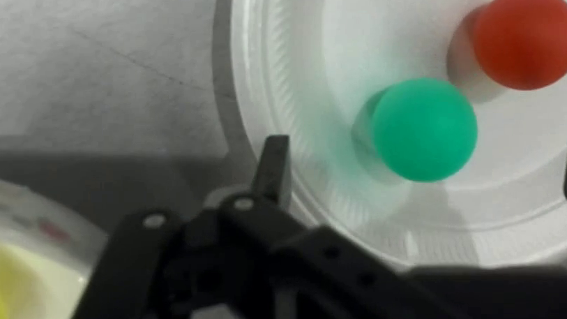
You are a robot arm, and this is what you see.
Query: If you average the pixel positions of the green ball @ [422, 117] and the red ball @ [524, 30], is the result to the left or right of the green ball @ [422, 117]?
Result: right
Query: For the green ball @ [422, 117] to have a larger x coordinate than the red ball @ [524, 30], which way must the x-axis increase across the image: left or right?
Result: left
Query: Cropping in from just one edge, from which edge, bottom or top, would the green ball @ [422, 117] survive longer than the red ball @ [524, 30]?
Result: top
